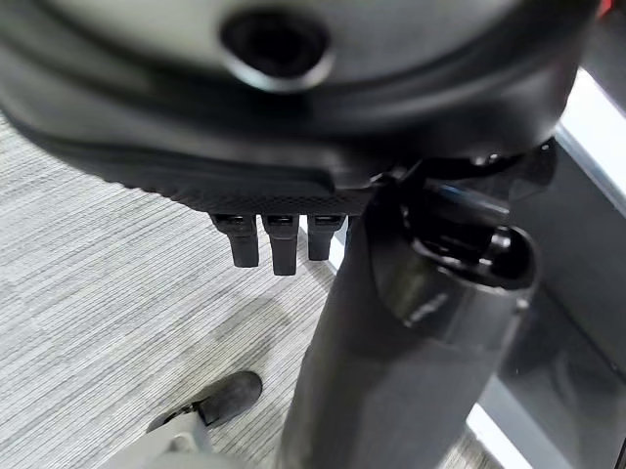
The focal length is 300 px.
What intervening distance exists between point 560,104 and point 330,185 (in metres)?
0.047

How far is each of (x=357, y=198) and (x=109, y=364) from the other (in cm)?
66.0

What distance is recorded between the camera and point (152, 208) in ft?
2.064

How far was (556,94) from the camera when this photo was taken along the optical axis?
0.175 feet

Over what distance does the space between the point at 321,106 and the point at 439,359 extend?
0.192ft

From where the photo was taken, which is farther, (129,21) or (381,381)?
(381,381)

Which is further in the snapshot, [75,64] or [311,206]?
[311,206]

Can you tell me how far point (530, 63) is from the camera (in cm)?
4.7

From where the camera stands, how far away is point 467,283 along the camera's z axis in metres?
0.060

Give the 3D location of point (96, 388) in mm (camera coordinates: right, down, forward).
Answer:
(-415, 256, 531)

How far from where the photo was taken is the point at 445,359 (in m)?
0.067

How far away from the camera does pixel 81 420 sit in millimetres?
515

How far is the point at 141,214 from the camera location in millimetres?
622

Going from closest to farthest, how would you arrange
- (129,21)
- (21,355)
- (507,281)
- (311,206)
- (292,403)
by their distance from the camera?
1. (129,21)
2. (507,281)
3. (311,206)
4. (292,403)
5. (21,355)

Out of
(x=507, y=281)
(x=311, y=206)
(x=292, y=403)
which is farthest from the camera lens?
(x=292, y=403)

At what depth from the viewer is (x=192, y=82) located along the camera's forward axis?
4.7cm

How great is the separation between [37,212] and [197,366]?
0.440 metres

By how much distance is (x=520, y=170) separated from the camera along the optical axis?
0.065 metres

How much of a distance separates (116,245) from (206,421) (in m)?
0.383

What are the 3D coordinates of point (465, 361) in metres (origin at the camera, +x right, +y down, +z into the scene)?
(0.031, 0.026, 0.066)

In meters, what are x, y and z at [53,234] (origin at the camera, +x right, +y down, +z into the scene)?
(-0.536, -0.022, 0.578)

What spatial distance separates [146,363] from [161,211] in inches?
12.00
